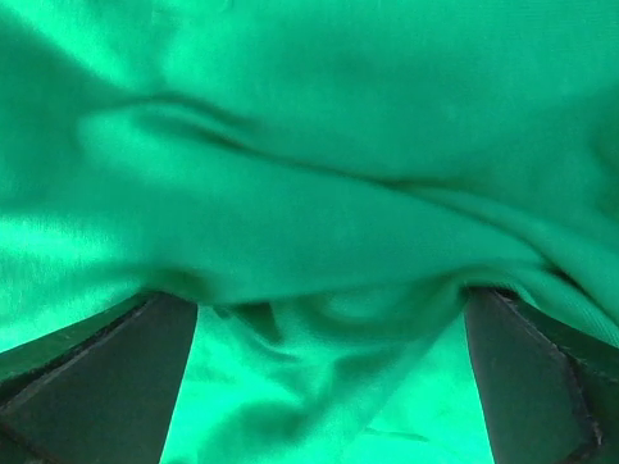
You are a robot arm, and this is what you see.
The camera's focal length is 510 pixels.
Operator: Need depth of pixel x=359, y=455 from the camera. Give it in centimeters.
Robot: 19.6
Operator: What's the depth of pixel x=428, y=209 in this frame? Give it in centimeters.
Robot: 12.5
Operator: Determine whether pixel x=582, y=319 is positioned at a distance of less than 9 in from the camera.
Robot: yes
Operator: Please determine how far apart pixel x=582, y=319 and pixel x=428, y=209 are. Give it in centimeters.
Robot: 5.1
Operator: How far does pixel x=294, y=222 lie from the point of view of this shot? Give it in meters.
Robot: 0.126
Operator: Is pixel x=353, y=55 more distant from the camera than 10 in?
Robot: no
